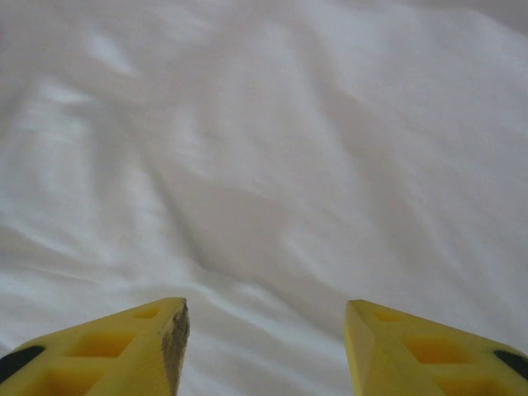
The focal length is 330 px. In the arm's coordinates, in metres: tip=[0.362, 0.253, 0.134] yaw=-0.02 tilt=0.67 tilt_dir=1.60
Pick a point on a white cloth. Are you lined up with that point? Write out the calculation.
White cloth: pixel (268, 161)
Where the gripper would land if lowered vertically: (273, 286)
Gap right in the image ~ -0.004 m
Gap up in the image ~ 0.085 m
Image right, in the arm's axes = (cos(yaw), sin(yaw)) = (cos(-0.02), sin(-0.02)) = (1.000, -0.020)
Image up, in the arm's axes = (-sin(yaw), cos(yaw)) = (0.020, 1.000)
Move = gap right * image right + gap up * image up = -0.004 * (1.000, -0.020) + 0.085 * (0.020, 1.000) = (-0.002, 0.085) m
New position = tip + move = (0.362, 0.253) + (-0.002, 0.085) = (0.360, 0.338) m
Distance to move = sqrt((-0.002)**2 + 0.085**2) = 0.085 m
Lined up (within 0.02 m)? 0.085 >= 0.02, so no
